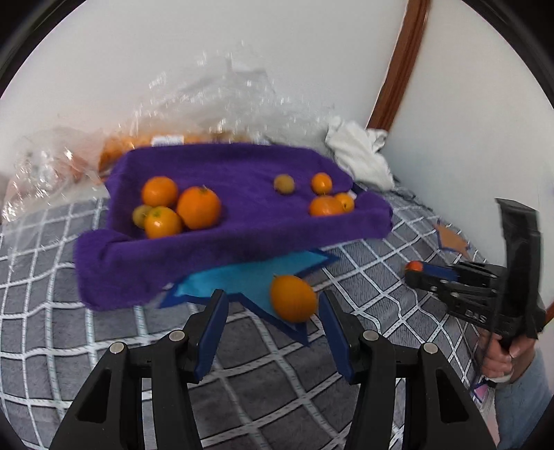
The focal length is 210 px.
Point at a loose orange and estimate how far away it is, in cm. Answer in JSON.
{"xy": [293, 298], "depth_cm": 14.3}
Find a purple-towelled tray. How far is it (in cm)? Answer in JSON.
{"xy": [221, 249], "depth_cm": 16.3}
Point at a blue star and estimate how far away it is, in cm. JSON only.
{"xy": [242, 277], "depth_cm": 17.6}
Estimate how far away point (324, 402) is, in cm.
10.8
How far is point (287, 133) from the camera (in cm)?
44.1
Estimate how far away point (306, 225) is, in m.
0.197
